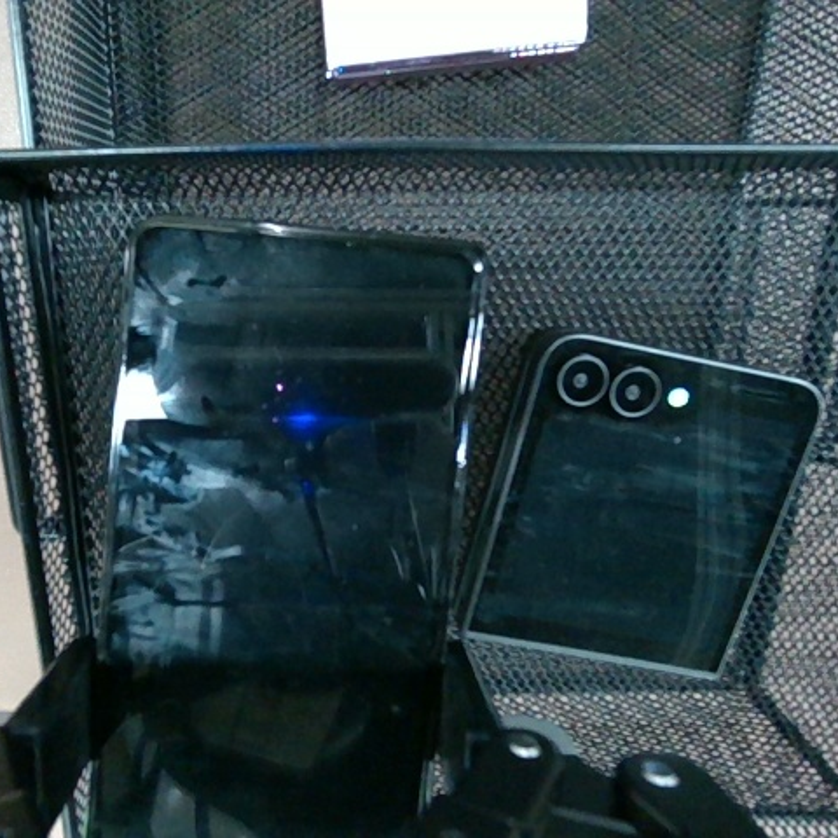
the phone seen at column 650, row 463 width across	3 inches
